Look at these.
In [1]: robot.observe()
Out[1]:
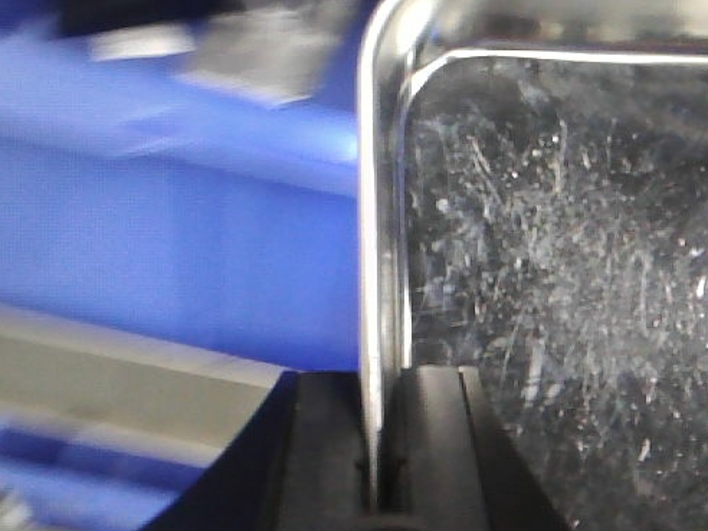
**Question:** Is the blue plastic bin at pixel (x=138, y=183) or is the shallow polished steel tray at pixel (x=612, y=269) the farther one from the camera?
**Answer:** The blue plastic bin.

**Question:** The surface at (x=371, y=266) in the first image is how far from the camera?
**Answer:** Roughly 11.5 centimeters.

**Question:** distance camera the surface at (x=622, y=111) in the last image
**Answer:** Roughly 15.6 centimeters.

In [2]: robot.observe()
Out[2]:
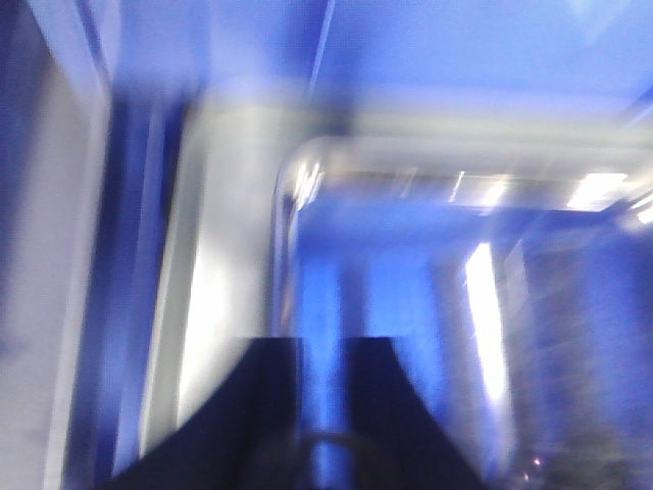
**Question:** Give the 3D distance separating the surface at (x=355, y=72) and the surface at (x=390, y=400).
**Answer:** Roughly 20.0 centimeters.

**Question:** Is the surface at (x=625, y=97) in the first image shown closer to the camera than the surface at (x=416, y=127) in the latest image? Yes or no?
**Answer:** Yes.

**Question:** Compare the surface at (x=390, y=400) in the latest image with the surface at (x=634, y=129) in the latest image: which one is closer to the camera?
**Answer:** The surface at (x=390, y=400) in the latest image.

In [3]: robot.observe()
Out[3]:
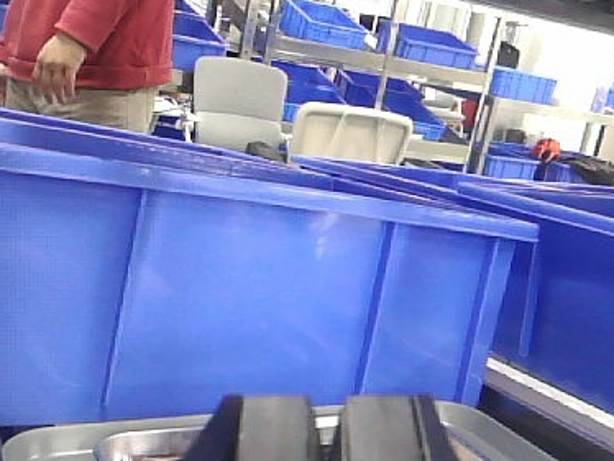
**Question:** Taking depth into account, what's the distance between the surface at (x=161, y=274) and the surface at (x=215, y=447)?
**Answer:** Roughly 44.3 centimeters.

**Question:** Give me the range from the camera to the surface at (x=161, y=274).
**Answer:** Roughly 53.7 centimeters.

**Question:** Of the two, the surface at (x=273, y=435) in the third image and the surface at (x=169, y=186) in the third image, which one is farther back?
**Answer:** The surface at (x=169, y=186) in the third image.

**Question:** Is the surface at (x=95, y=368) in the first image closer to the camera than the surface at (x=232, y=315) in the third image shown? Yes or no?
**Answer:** Yes.

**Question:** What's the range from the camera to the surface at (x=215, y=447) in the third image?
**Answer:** Roughly 10.2 centimeters.

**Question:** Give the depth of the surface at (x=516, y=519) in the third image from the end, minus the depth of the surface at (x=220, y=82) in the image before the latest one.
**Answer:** -18.6 centimeters.

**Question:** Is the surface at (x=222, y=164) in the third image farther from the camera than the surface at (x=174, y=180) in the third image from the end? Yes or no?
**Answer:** Yes.

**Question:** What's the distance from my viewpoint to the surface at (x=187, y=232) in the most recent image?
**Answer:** Roughly 53.9 centimeters.

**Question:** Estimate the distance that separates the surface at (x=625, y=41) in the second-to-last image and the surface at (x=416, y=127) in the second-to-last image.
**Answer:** Roughly 10.9 centimeters.

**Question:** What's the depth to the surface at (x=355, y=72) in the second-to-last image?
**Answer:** Roughly 25.8 centimeters.

